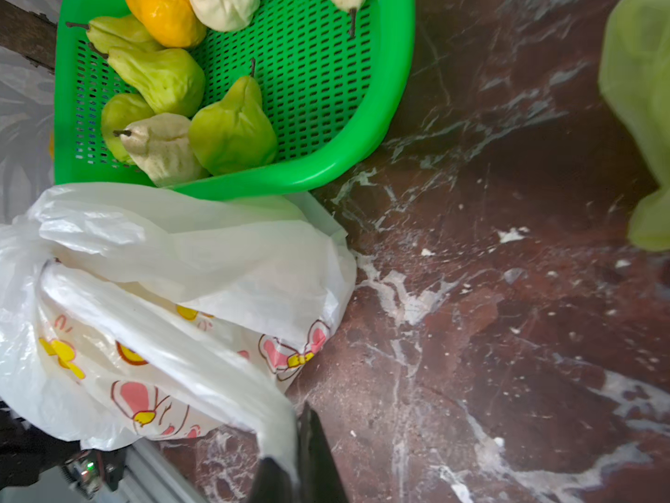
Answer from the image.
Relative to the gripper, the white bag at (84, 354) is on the left.
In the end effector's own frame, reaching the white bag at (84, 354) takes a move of 9.9 cm left, 2.2 cm down and 4.7 cm forward.
